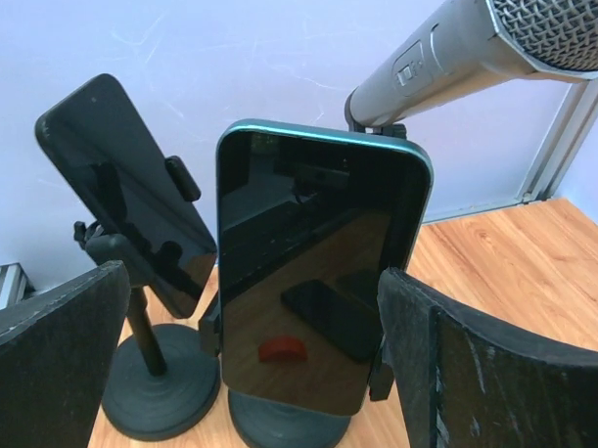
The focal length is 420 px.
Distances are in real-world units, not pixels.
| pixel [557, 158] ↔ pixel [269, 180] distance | 59.5cm |
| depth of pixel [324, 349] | 18.3cm |
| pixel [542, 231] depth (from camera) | 55.6cm |
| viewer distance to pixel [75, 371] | 10.7cm |
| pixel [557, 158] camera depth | 60.4cm |
